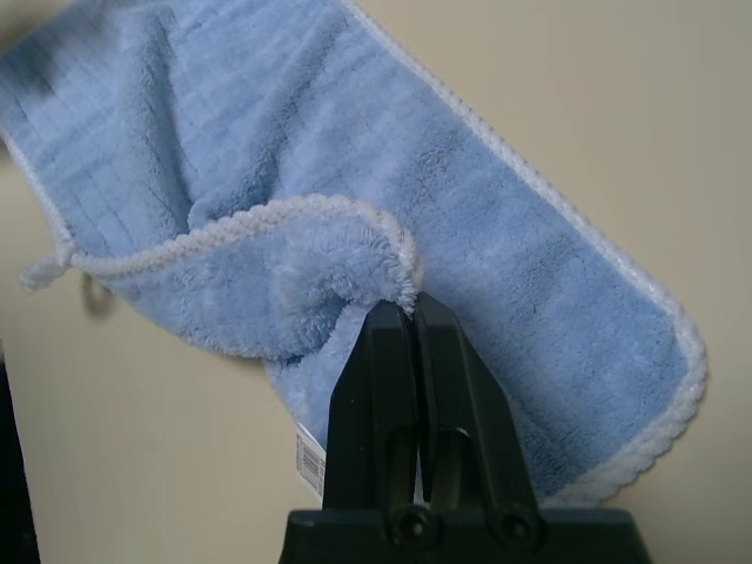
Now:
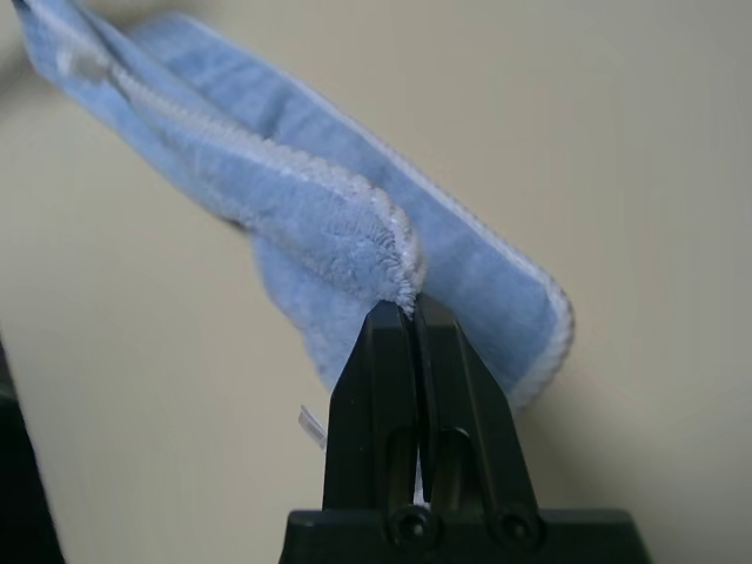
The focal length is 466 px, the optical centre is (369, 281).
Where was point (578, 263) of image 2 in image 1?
[721, 288]
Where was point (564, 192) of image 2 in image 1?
[706, 183]
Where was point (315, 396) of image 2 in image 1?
hidden
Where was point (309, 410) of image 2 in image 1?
hidden
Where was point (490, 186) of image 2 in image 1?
[599, 167]
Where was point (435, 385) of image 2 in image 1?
on the gripper
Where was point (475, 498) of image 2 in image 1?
on the gripper
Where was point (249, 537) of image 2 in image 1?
out of view
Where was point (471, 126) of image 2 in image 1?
[578, 82]
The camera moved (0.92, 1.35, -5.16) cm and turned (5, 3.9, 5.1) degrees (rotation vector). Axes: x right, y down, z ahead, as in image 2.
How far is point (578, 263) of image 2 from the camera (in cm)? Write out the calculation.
In image 1: (721, 288)
Lens distortion: small
Without the rotation = (721, 288) rotated by (-5, -3.9, -5.1) degrees = (675, 299)
Shift in x = 675 - 578 = 97 px
Pixels from centre = 675 - 369 = 306 px
Depth = (focal length * move right - pixels from centre * move ahead) / shift = (466 * 0.92 - 306 * (-5.16)) / 97 = (428.72 - (-1578.96)) / 97 = 2007.68 / 97 = 20.7 cm
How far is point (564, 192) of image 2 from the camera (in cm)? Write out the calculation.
In image 1: (706, 183)
Lens distortion: small
Without the rotation = (706, 183) rotated by (-5, -3.9, -5.1) degrees = (647, 202)
Shift in x = 647 - 564 = 83 px
Pixels from centre = 647 - 369 = 278 px
Depth = (focal length * move right - pixels from centre * move ahead) / shift = (466 * 0.92 - 278 * (-5.16)) / 83 = (428.72 - (-1434.48)) / 83 = 1863.2 / 83 = 22.4 cm
